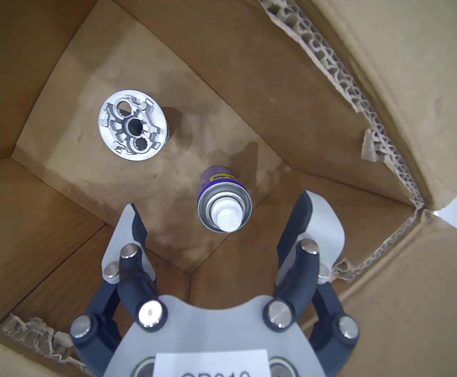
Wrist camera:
Give your best guess for how wide the silver metal wheel at pixel x=132, y=125 is. In metres, please.
around 0.059 m
What is the true 3D distance from the purple spray can at pixel x=224, y=205 to the silver metal wheel at pixel x=132, y=125 (metres)?
around 0.110 m
Tell me how far into the scene the purple spray can at pixel x=224, y=205 sits, measured from the camera. In metres, please.
around 0.121 m
